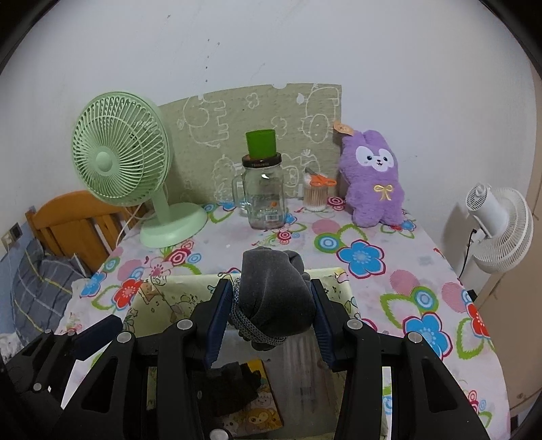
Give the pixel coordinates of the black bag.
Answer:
(234, 389)

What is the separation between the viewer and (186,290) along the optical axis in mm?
184

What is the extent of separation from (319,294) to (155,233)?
0.408 meters

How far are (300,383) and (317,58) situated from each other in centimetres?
55.1

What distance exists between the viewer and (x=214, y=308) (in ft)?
0.290

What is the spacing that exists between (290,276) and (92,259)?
95.3 cm

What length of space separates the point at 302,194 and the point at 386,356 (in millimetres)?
467

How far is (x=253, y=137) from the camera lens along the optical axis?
0.326 m

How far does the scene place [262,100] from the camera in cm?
39.3

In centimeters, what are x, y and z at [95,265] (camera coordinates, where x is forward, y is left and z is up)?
(67.2, 76.5, -14.7)

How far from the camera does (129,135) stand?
0.230 meters

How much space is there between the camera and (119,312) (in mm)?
253

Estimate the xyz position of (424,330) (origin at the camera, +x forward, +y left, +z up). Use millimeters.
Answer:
(189, -198, -126)

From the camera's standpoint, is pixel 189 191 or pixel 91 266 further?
pixel 91 266

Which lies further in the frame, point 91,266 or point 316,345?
point 91,266

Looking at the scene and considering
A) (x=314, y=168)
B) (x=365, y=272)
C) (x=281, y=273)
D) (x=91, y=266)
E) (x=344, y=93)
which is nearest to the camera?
(x=281, y=273)

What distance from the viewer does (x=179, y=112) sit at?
404 mm

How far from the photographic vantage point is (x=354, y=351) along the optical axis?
0.207 ft
